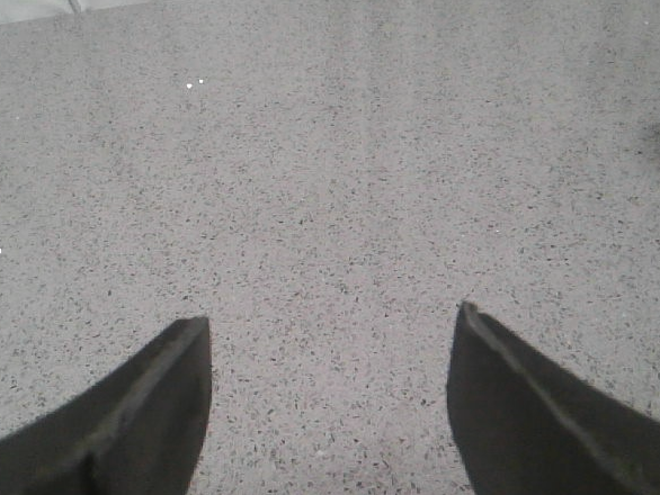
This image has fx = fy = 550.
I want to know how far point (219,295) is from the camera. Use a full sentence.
From where the picture was taken, point (219,295) is about 336 mm away.
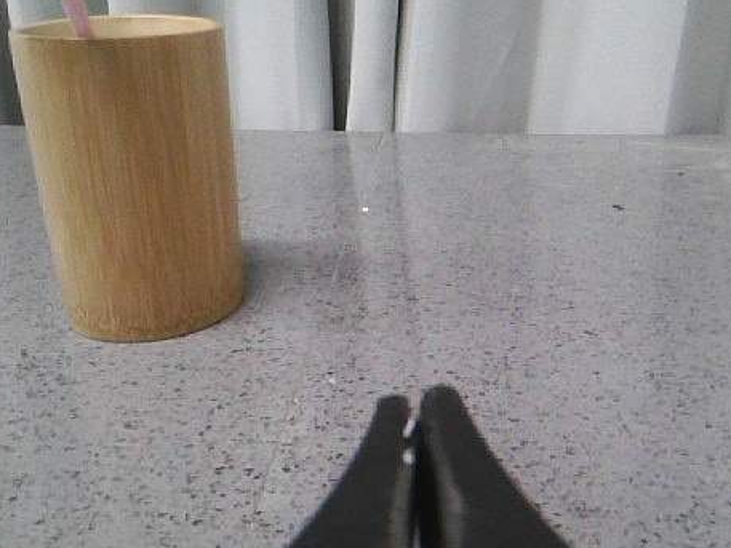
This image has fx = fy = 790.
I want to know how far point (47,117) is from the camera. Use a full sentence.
From where the picture was taken, point (47,117) is about 309 mm away.
